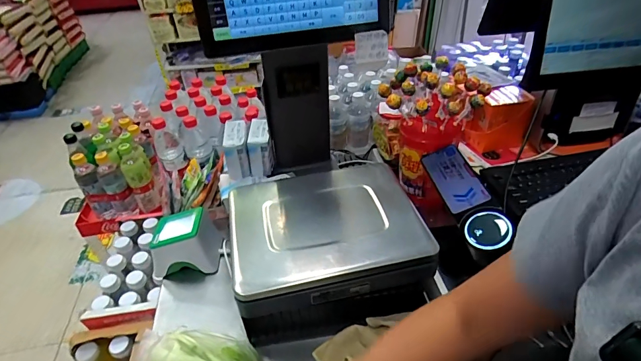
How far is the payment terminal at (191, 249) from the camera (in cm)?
77.6
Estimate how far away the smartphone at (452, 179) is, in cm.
69.0
